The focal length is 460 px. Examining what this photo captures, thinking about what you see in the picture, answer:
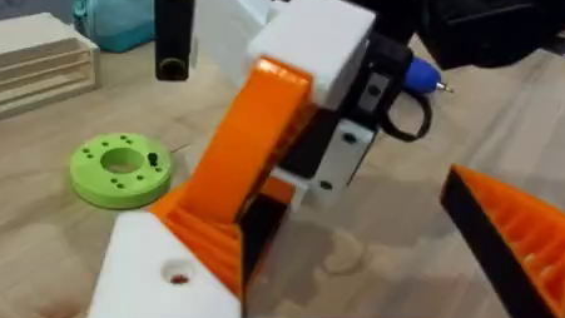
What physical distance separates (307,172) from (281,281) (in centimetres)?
13.1

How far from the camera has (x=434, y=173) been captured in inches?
19.96

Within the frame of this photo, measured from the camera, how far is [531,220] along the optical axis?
5.49 inches

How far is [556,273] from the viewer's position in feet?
0.407

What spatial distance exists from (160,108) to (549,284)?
44.4 cm

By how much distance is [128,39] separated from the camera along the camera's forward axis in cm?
59.3

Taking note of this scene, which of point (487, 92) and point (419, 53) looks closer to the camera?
point (487, 92)

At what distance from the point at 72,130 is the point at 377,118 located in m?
0.336

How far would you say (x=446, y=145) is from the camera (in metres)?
0.558

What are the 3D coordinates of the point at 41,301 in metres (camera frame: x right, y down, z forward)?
(-0.163, 0.097, 0.294)

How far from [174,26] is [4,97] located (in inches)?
9.68

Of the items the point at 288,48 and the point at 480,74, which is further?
the point at 480,74

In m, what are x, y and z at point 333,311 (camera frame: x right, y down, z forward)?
(0.037, 0.112, 0.339)

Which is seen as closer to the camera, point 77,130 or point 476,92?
point 77,130

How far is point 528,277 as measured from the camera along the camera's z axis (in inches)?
5.06

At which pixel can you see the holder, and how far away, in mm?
[3,73], 438 mm

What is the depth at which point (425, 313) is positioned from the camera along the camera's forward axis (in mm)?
356

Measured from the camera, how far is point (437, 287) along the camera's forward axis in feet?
1.245
